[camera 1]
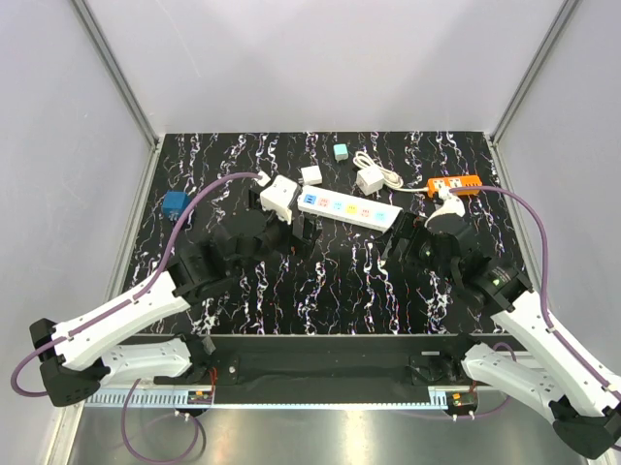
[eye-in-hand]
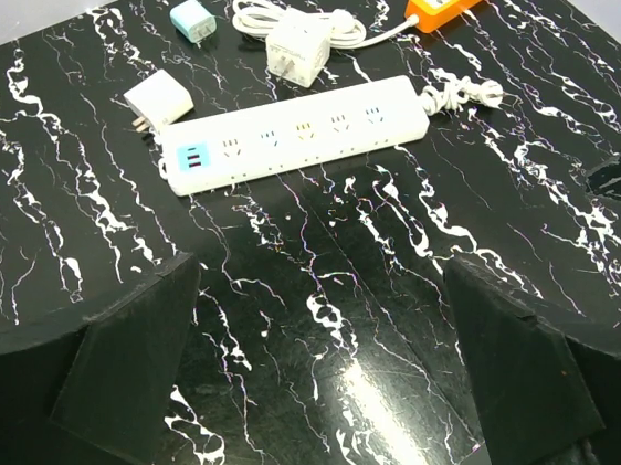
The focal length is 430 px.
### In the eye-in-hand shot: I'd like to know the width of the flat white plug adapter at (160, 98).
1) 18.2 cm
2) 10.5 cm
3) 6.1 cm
3

